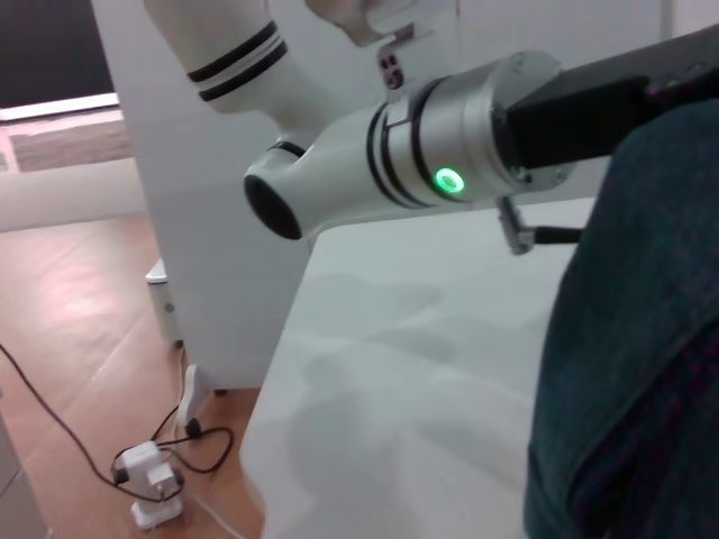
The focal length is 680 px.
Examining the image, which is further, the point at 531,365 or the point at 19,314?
the point at 19,314

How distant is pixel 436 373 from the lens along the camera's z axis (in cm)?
41.3

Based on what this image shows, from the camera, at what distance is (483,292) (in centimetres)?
50.8

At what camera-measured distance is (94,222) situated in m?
3.957

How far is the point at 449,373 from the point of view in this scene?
0.411 m

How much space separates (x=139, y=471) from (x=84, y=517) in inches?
10.41

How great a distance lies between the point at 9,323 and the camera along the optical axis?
2.747 m

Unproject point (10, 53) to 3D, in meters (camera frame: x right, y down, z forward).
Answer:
(-2.243, -1.382, 4.317)

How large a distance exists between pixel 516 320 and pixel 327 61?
3.521 feet

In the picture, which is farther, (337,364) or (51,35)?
(51,35)

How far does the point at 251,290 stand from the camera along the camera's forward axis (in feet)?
5.647

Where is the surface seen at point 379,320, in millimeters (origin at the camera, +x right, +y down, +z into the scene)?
(9, 34, 486)

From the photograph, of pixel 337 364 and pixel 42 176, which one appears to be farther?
pixel 42 176

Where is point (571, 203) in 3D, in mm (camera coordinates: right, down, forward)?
(202, -68, 676)

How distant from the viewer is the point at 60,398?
2.179 meters

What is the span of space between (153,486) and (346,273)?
1.162 meters

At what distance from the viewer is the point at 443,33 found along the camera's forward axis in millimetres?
1346

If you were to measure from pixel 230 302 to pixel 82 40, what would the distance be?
3.211 meters

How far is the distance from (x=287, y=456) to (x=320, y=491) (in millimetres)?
36

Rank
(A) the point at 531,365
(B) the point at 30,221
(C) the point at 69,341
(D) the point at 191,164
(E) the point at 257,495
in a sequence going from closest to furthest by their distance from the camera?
(E) the point at 257,495
(A) the point at 531,365
(D) the point at 191,164
(C) the point at 69,341
(B) the point at 30,221

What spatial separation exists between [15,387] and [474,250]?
2153 millimetres

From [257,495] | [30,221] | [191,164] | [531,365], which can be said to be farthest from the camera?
[30,221]

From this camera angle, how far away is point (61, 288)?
10.047ft
